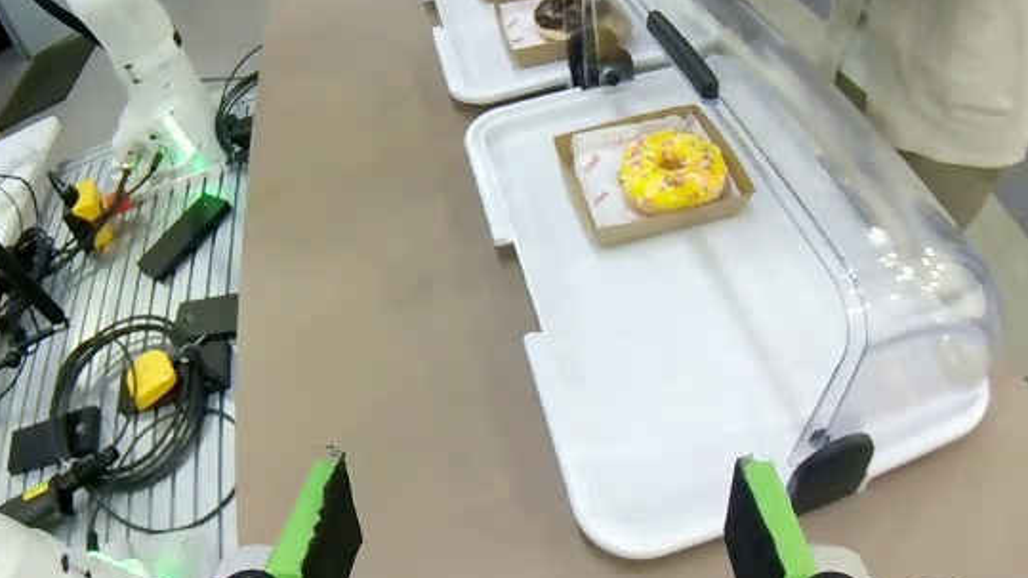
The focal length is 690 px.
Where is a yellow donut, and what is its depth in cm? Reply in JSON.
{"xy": [672, 168], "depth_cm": 58.1}
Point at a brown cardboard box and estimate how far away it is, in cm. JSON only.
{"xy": [731, 203], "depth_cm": 55.7}
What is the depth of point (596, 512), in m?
0.417
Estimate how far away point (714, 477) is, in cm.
43.1
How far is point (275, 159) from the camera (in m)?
0.744
